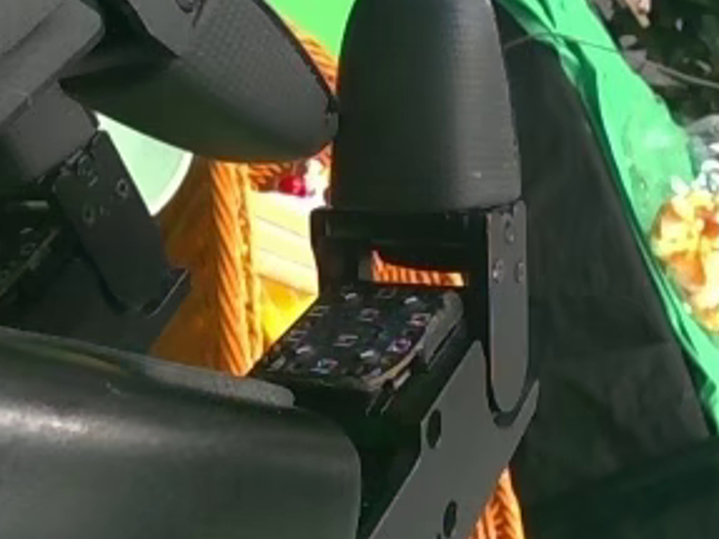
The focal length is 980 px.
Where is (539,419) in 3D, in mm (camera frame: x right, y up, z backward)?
(185, -153, -1001)

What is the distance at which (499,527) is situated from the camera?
460 millimetres

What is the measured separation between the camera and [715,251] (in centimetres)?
103.5

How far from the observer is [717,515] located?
34.25 inches

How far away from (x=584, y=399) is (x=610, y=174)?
26.1 centimetres

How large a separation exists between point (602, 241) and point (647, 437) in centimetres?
21.9

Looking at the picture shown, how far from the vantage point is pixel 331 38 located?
2.643ft

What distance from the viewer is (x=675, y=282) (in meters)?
1.05

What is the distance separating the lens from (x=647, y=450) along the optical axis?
3.039 feet

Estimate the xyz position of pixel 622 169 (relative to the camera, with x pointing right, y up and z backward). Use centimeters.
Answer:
(29.9, 11.5, -109.7)

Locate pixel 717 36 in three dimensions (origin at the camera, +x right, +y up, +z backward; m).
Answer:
(1.721, 1.121, -4.573)

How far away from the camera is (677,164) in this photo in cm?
109.8

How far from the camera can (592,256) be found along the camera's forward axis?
40.99 inches

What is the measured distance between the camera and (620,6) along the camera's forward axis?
338.8 centimetres
